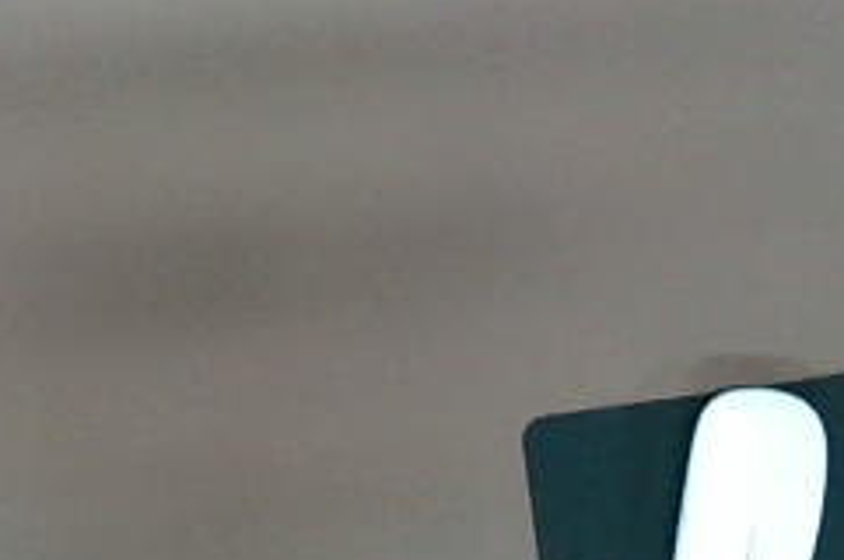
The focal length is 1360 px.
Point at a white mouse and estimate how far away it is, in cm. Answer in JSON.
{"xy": [754, 488], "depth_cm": 57.9}
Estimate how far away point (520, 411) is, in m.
0.595
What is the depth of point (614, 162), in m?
0.564
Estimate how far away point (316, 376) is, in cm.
59.5
